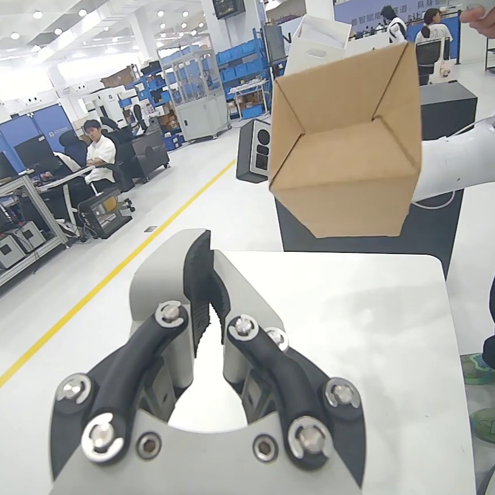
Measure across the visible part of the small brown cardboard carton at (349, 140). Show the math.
Actual size: about 8.2 cm
Edges: (272, 142), (421, 139)
Apparent size = sqrt((421 - 272)^2 + (142 - 139)^2) = 149 px
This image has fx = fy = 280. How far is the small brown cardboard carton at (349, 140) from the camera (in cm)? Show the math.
Depth = focal length * actual size / apparent size = 280 * 8.2 / 149 = 15.4 cm
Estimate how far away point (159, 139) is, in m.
4.733
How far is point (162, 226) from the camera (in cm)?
292.5
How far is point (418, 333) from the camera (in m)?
0.483
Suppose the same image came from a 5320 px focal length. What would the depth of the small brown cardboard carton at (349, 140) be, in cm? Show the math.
Depth = focal length * actual size / apparent size = 5320 * 8.2 / 149 = 292.8 cm
